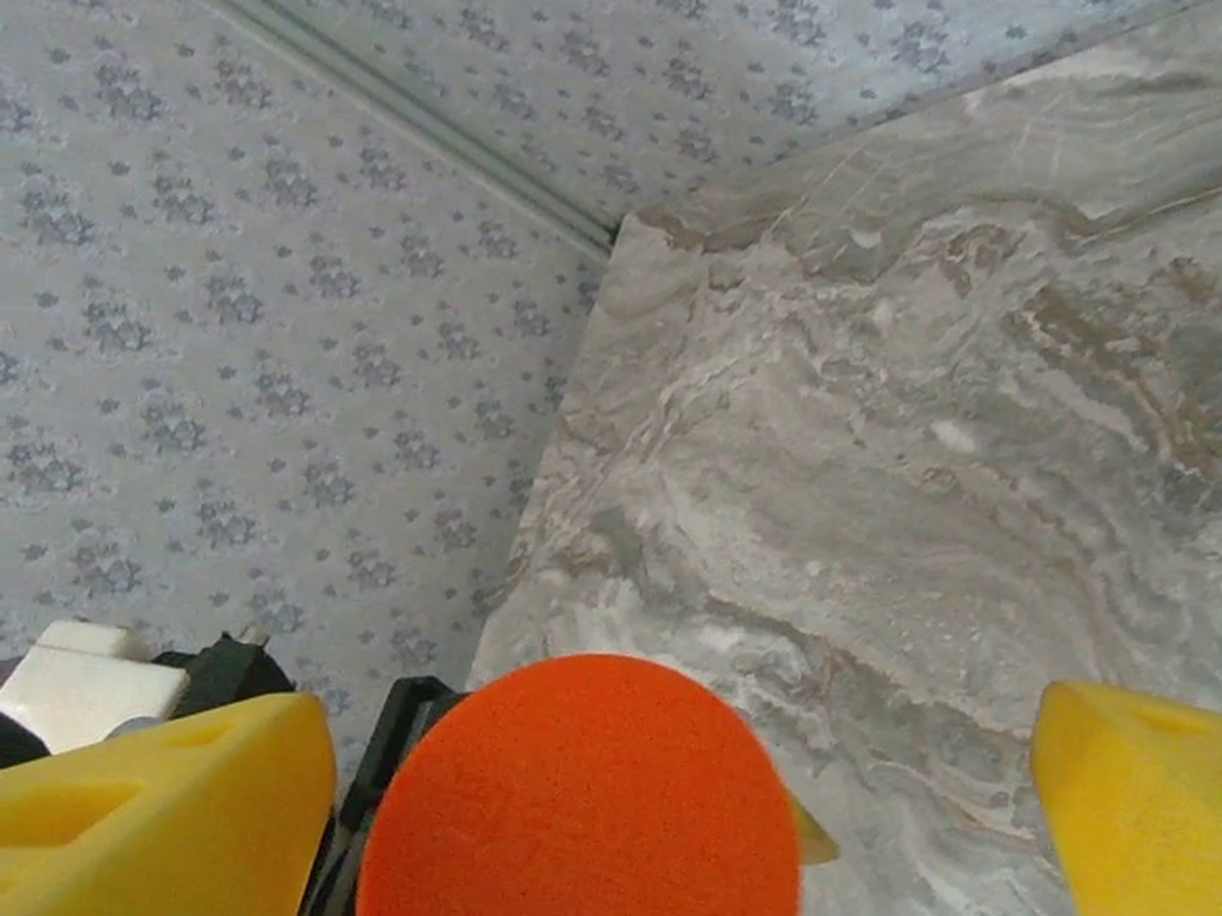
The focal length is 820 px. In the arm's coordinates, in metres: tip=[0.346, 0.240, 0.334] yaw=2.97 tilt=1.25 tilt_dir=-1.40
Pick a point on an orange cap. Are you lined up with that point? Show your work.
Orange cap: at (594, 789)
Going straight down, the gripper lands at: (682, 727)
Offset right in the image ≈ -0.008 m
Offset up in the image ≈ -0.006 m
Image right, in the arm's axes = (cos(yaw), sin(yaw)) = (cos(2.97), sin(2.97)) = (-0.985, 0.171)
Image up, in the arm's axes = (-sin(yaw), cos(yaw)) = (-0.171, -0.985)
Move = offset right × image right + offset up × image up = -0.008 × (-0.985, 0.171) + (-0.006) × (-0.171, -0.985) = (0.009, 0.005) m
New position = tip + move = (0.346, 0.240) + (0.009, 0.005) = (0.355, 0.245) m
Length of the move = √(0.009² + 0.005²) = 0.010 m
Lined up (within 0.02 m)? 0.010 < 0.02, so yes
